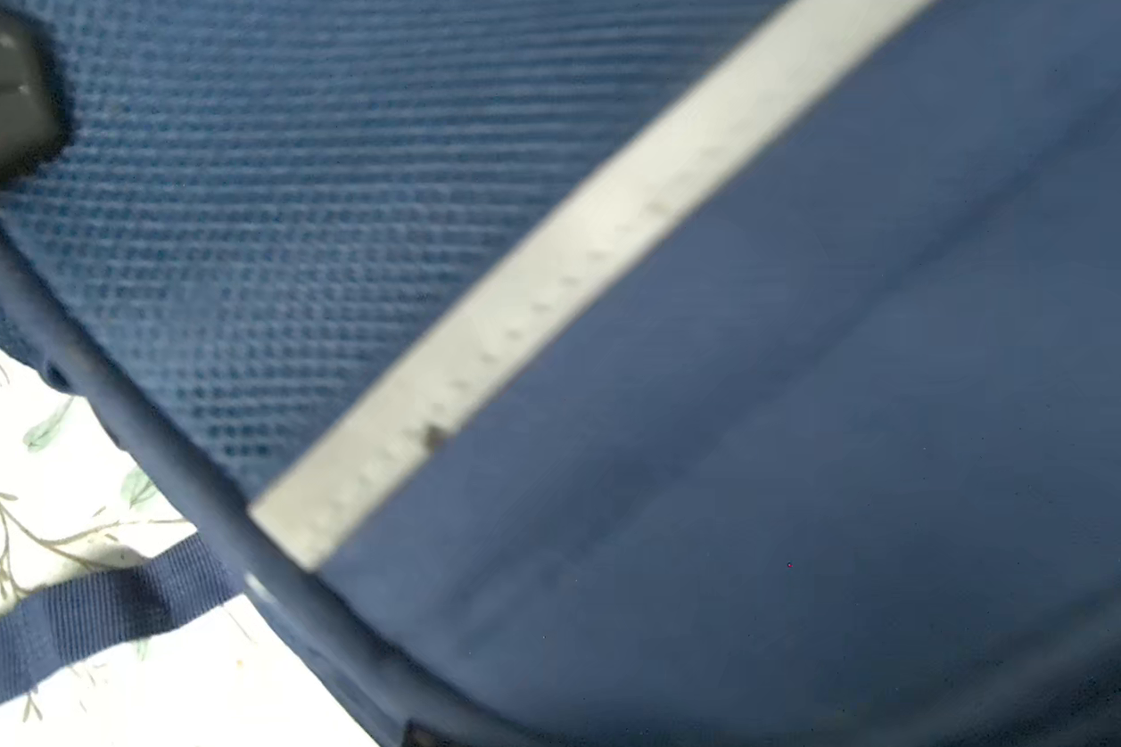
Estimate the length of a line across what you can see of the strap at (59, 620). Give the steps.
True span ≈ 2.4 cm
Opposite edges: (44, 589), (79, 660)
Apparent span = √((79 - 44)² + (660 - 589)²) = 79 px
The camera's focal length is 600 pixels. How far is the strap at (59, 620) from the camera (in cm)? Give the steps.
Depth = focal length · true span / apparent span = 600 · 2.4 / 79 = 18.2 cm
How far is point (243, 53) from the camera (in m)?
0.075
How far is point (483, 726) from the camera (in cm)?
7.2
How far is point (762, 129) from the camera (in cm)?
6.3
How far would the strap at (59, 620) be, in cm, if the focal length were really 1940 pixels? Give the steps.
Depth = focal length · true span / apparent span = 1940 · 2.4 / 79 = 58.9 cm
